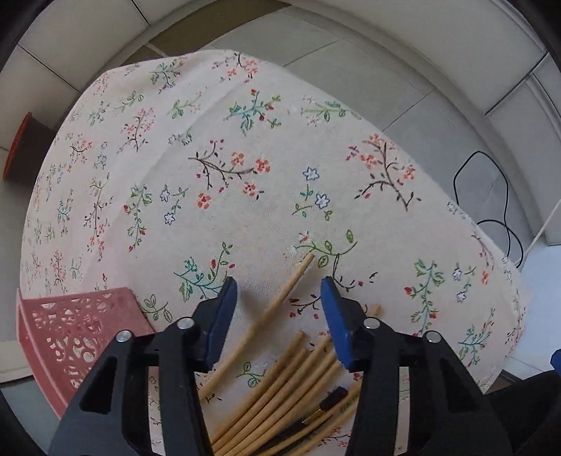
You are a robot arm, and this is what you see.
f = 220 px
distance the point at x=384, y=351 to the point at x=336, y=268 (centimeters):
6.4
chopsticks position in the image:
x=290, y=389
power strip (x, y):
not found
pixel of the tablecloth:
x=228, y=175
